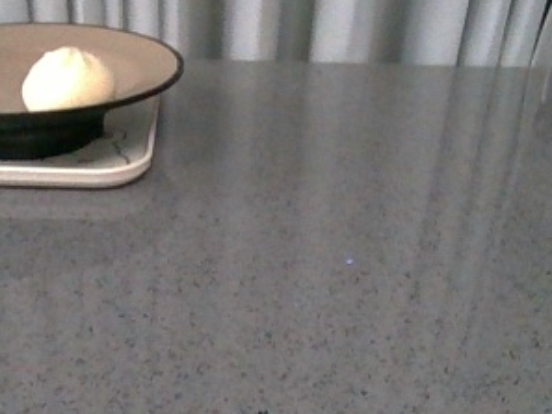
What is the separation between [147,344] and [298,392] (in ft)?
0.22

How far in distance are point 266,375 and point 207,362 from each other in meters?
0.03

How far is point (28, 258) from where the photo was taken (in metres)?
0.36

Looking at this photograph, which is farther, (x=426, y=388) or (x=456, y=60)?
(x=456, y=60)

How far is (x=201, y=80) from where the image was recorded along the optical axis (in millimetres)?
680

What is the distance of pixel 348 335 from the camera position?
0.33 metres

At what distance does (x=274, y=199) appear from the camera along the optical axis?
45.2cm

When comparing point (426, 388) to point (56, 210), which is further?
point (56, 210)

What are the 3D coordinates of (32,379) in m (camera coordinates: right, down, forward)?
(-0.095, 0.068, 0.276)

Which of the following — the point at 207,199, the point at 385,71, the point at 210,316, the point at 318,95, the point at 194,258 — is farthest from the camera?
the point at 385,71

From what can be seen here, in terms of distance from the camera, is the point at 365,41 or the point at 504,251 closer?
the point at 504,251

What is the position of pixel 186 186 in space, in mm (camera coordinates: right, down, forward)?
(-56, -12, 459)

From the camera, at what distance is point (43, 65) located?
1.470 ft

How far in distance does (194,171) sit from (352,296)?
0.548 feet

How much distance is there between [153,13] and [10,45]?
17.4 centimetres

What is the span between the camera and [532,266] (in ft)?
1.31

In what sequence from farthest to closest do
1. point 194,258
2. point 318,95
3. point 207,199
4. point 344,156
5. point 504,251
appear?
point 318,95 → point 344,156 → point 207,199 → point 504,251 → point 194,258

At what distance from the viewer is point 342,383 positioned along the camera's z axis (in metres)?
0.29

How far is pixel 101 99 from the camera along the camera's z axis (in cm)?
45.6

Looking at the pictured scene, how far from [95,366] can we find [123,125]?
0.943 feet

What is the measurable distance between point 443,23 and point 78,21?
0.35 metres

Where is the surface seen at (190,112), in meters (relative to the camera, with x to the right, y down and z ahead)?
(-0.069, -0.075, 0.595)

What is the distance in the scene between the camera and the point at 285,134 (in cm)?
55.9
